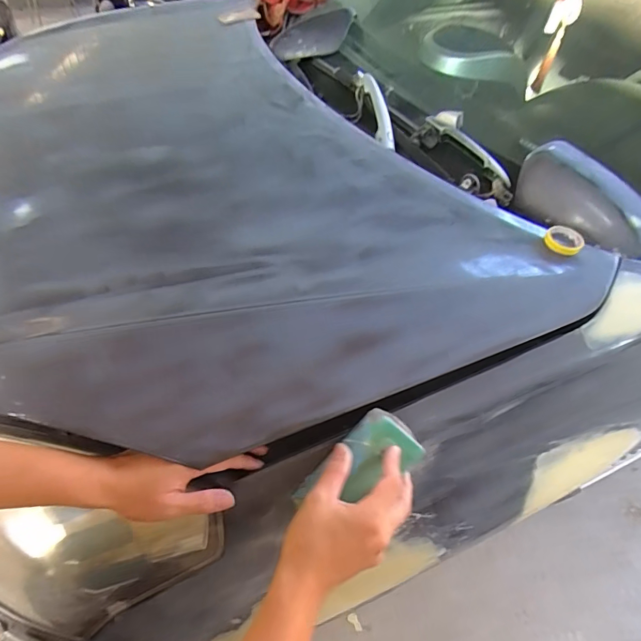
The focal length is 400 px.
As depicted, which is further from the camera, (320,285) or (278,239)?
(278,239)

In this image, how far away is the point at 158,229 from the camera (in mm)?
544

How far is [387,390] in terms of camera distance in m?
0.43

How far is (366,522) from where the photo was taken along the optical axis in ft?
1.16

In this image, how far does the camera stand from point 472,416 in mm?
470

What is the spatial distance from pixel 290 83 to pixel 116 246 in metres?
0.52

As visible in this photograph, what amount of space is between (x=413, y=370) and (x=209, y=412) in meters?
0.22

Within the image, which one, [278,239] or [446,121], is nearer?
[278,239]

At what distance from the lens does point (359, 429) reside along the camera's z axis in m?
0.43

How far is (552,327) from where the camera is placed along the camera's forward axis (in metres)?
0.48

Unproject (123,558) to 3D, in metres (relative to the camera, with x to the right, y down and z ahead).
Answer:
(-0.222, 0.267, 0.450)

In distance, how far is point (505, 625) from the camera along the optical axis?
44.53 inches

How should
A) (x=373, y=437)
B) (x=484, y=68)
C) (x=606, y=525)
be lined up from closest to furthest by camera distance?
(x=373, y=437)
(x=484, y=68)
(x=606, y=525)

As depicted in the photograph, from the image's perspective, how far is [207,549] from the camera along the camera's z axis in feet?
1.46

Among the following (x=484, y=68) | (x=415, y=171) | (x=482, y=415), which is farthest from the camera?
(x=484, y=68)

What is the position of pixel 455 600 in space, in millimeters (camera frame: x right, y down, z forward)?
(389, 807, 1152)

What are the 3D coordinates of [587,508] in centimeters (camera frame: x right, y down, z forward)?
(89.2, 62.8, 133.7)

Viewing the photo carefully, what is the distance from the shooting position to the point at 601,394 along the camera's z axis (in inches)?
21.68

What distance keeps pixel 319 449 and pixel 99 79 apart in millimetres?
871

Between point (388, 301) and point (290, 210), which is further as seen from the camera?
point (290, 210)

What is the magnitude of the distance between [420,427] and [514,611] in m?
1.08

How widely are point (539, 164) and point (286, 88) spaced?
0.49m

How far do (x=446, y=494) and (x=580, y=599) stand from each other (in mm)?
1072
